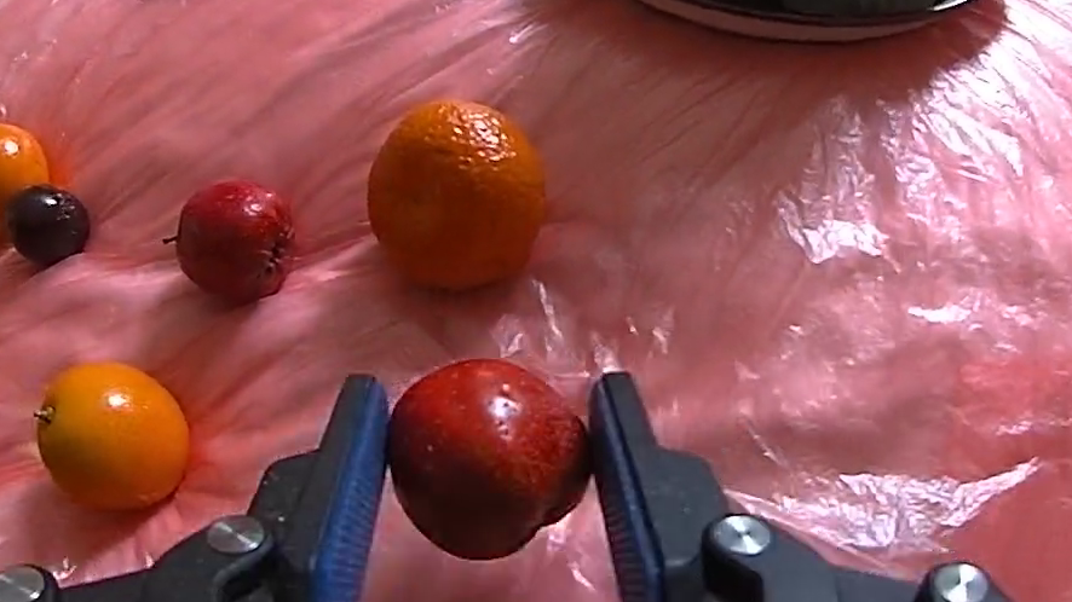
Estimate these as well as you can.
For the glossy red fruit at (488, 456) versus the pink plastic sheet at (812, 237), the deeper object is the pink plastic sheet.
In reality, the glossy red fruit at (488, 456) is 0.03 metres wide.
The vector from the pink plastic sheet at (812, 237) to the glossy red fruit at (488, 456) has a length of 0.10 metres.
